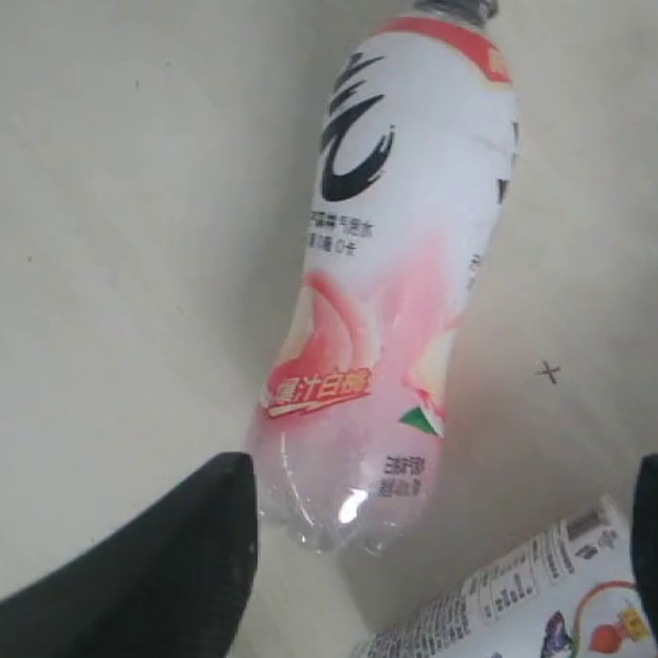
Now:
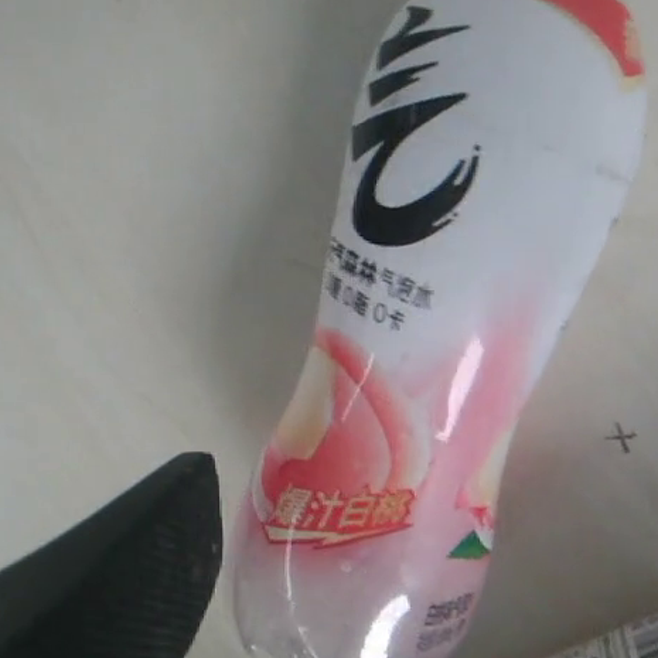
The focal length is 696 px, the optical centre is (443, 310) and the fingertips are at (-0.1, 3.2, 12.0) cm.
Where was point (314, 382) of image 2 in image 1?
[301, 310]
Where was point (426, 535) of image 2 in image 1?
[381, 402]
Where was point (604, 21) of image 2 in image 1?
[473, 49]
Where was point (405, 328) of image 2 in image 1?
[356, 253]
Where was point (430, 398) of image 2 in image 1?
[377, 301]
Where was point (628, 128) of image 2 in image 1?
[498, 114]
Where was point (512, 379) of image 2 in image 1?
[437, 289]
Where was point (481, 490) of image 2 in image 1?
[423, 377]
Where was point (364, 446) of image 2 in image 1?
[333, 340]
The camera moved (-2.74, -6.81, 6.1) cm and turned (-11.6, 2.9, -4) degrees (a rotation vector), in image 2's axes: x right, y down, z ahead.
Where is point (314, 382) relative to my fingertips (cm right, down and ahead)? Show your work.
Same point in image 1: (301, 310)
Lens distortion: small
Corrected for the turn = (301, 310) rotated by (11.6, -2.9, 4) degrees = (266, 155)
Disparity in y = 155 - 382 = -227 px
Pixels from centre = 155 - 310 = -155 px
Depth = (focal length * move down - pixels from centre * move ahead) / disparity = (696 * (-6.81) - (-155) * 6.1) / (-227) = (-4739.76 - (-945.5)) / (-227) = -3794.26 / (-227) = 16.7 cm
Right of the camera = (x - centre x) * depth / focal length = (314 - 443) * 16.7 / 696 = -3.1 cm
Down from the camera = (y - centre y) * depth / focal length = (382 - 310) * 16.7 / 696 = 1.7 cm
Offset = (right, down, depth) - fingertips = (-3.1, 1.7, 16.7) - (-0.1, 3.2, 12.0) = (-3.0, -1.5, 4.7) cm
Between the fingers? no
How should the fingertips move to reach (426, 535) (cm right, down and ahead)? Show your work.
Same point in image 1: (381, 402)
Lens distortion: small
Corrected for the turn = (381, 402) rotated by (11.6, -2.9, 4) degrees = (344, 255)
Disparity in y = 255 - 535 = -280 px
Pixels from centre = 255 - 310 = -55 px
Depth = (focal length * move down - pixels from centre * move ahead) / disparity = (696 * (-6.81) - (-55) * 6.1) / (-280) = (-4739.76 - (-335.5)) / (-280) = -4404.26 / (-280) = 15.7 cm
Right of the camera = (x - centre x) * depth / focal length = (426 - 443) * 15.7 / 696 = -0.4 cm
Down from the camera = (y - centre y) * depth / focal length = (535 - 310) * 15.7 / 696 = 5.1 cm
Offset = (right, down, depth) - fingertips = (-0.4, 5.1, 15.7) - (-0.1, 3.2, 12.0) = (-0.3, 1.9, 3.7) cm
Between the fingers? no
